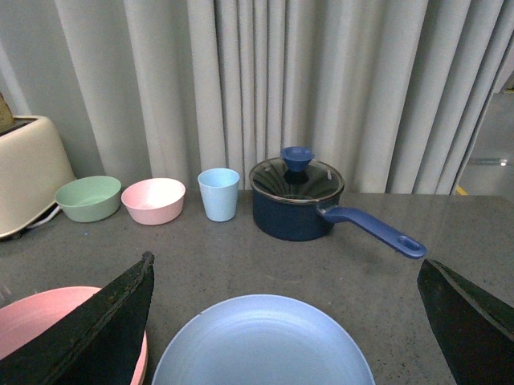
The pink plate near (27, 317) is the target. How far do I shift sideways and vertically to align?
Shift 28.5 centimetres left and 24.8 centimetres down.
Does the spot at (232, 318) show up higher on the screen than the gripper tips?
No.
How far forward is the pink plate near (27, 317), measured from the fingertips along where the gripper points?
It's 18.0 centimetres.
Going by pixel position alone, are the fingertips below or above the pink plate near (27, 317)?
In the camera image, the fingertips are above the pink plate near (27, 317).
